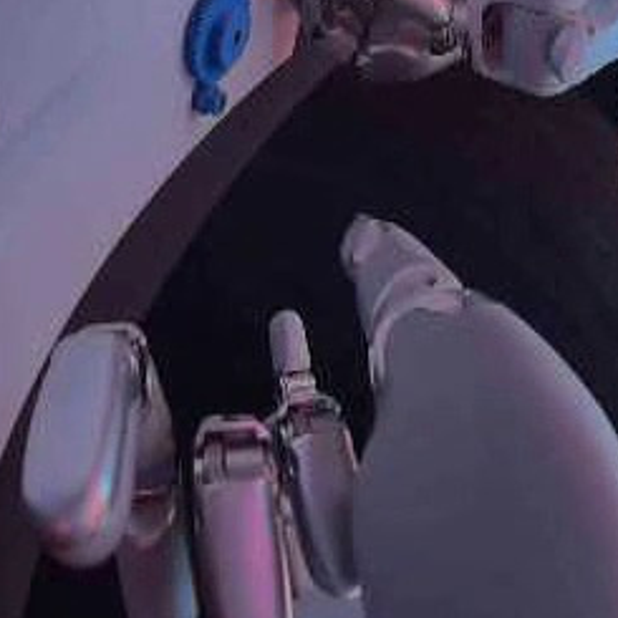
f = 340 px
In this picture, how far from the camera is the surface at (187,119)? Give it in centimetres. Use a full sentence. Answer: The depth at the surface at (187,119) is 24.6 centimeters.
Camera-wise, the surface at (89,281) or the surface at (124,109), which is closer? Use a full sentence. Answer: Looking at the surface at (89,281) and the surface at (124,109), the camera sits closer to the surface at (124,109).
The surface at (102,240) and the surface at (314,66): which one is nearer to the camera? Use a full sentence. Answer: In the comparison between the surface at (102,240) and the surface at (314,66), the closer to the camera is the surface at (102,240).
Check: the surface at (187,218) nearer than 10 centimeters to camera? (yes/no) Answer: no
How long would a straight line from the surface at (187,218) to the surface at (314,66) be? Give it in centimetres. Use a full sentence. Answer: A straight line from the surface at (187,218) to the surface at (314,66) would be 26.6 centimeters long.
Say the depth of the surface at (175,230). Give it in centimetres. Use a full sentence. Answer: Relative to the camera, the surface at (175,230) sits at a depth of 31.8 centimeters.
